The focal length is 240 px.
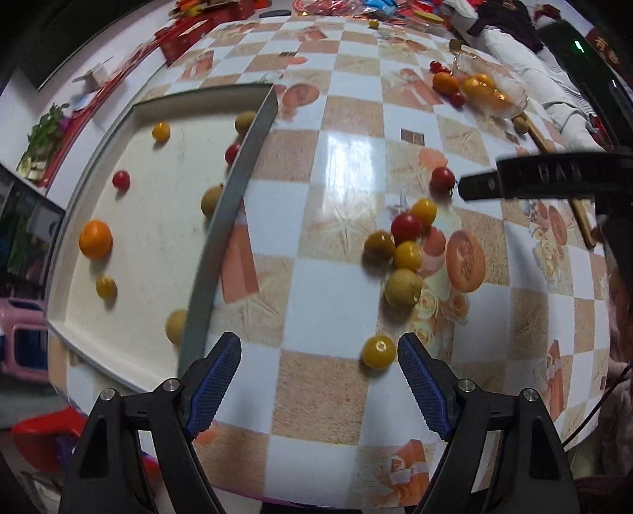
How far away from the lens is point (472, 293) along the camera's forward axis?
0.556 feet

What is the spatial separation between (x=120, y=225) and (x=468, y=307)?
33.0cm

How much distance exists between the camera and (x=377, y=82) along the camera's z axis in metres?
0.24

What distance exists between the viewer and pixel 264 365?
15.9 centimetres

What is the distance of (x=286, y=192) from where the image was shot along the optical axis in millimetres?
193

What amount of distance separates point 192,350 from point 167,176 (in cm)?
17.0

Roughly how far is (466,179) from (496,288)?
0.10 meters

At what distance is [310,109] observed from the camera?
221mm

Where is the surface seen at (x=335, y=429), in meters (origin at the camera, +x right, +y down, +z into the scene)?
(0.012, 0.113, 0.146)

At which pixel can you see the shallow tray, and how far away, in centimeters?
(222,222), 16.3 centimeters

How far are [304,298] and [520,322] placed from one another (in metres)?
0.19

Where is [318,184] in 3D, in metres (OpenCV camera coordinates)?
(-0.001, -0.071, 0.195)

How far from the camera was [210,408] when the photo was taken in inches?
2.93

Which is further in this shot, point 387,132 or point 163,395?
point 387,132

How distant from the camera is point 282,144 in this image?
20.8cm

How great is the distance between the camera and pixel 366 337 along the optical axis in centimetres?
16.4

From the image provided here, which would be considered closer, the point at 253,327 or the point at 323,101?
the point at 253,327

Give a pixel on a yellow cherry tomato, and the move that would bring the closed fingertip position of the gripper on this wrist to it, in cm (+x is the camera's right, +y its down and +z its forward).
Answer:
[379, 352], offset (3.8, 1.7, 1.4)

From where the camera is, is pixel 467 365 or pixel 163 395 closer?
pixel 163 395
